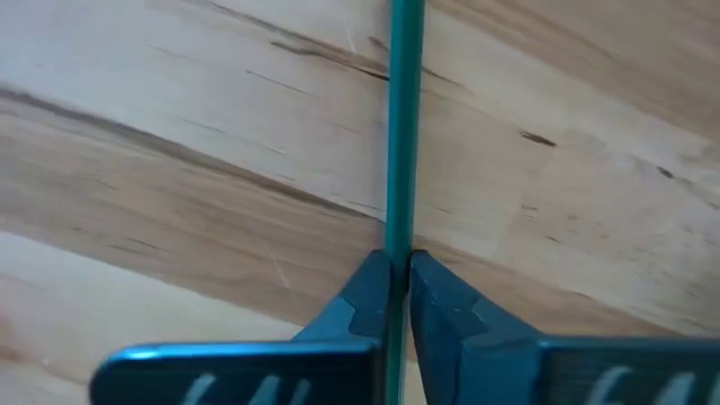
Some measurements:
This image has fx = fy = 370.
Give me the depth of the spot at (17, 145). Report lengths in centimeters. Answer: 9.4 cm
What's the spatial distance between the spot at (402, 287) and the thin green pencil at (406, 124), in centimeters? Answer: 4.3 cm
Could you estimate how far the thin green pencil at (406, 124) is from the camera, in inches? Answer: 3.5 in
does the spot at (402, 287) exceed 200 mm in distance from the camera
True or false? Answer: false
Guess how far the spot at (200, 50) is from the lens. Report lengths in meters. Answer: 0.086 m
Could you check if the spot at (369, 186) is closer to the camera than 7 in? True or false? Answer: true
